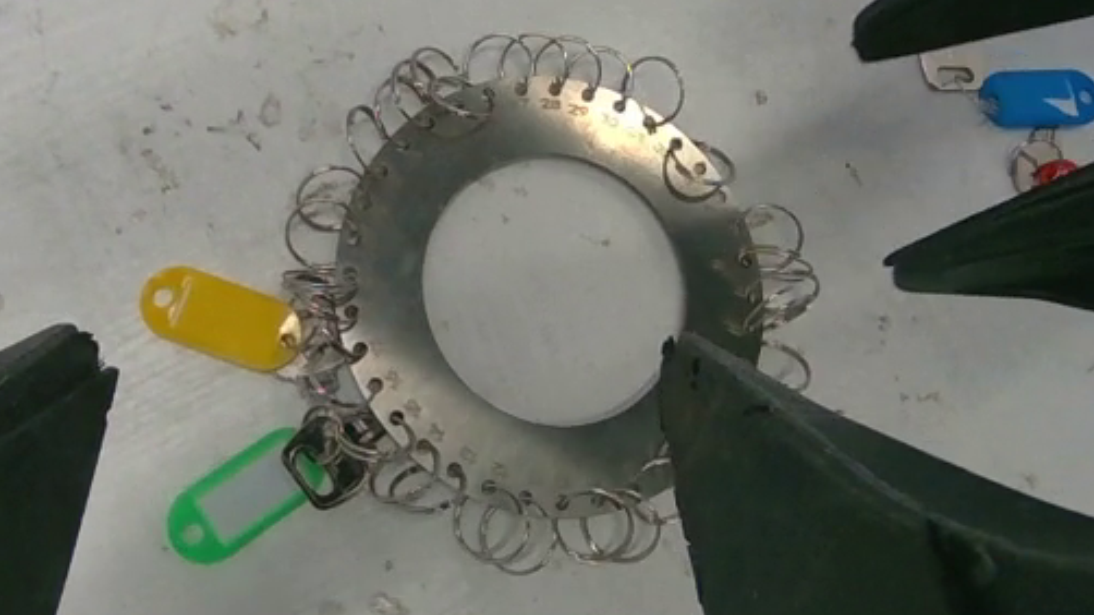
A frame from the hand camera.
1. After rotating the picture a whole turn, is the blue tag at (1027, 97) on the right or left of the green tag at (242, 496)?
right
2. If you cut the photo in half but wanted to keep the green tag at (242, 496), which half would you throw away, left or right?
right
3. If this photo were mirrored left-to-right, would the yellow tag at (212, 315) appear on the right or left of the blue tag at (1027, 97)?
right
